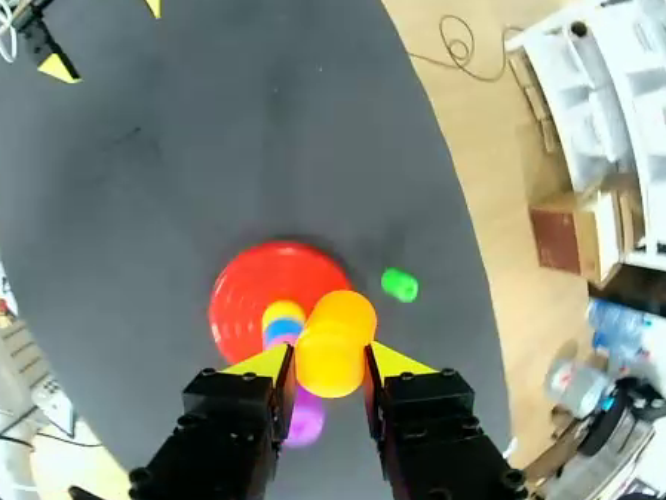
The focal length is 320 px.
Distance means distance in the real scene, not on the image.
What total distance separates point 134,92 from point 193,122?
9.9 cm

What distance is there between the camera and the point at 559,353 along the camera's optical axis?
1.495 meters

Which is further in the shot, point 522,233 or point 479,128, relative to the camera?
point 522,233

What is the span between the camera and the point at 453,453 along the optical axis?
62 mm

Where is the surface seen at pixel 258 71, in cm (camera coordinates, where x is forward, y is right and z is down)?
(31.8, -8.8, -20.7)

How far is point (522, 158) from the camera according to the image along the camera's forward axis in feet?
4.036

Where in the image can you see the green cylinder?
(401, 282)

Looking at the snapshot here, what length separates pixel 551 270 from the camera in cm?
136.3

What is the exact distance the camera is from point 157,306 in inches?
13.39

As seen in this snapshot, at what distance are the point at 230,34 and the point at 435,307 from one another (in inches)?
17.30

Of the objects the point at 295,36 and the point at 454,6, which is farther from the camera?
the point at 454,6

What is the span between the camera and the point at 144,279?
333mm

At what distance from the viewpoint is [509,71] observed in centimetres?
115.4

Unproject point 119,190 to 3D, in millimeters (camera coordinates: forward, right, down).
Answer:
(311, -259, -68)

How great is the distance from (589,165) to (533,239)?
510 mm

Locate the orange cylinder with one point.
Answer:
(335, 343)

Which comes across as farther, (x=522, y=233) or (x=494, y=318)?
(x=522, y=233)

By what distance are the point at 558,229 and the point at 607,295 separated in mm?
758

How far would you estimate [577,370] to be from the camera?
1353mm
